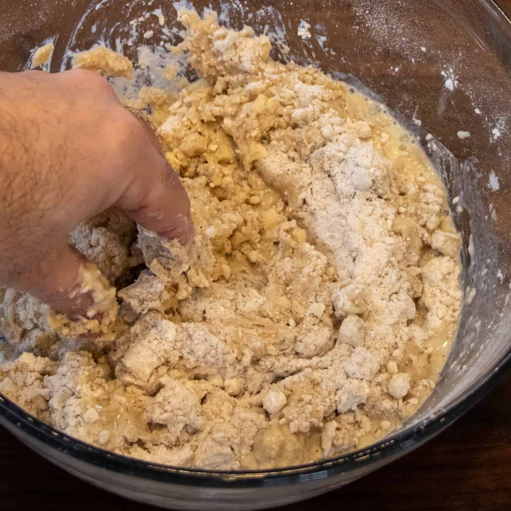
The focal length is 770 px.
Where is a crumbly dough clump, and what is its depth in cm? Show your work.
Location: (104, 62)
Edge pixels: (73, 56), (132, 68)
Apparent size = sqrt((132 - 73)^2 + (68 - 56)^2) = 60 px
Physical size: about 3.2 cm
Distance from the camera = focal length * physical size / apparent size = 770 * 3.2 / 60 = 41.1 cm
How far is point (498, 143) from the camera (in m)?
0.375
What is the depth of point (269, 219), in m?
0.377
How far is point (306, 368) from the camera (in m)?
0.331
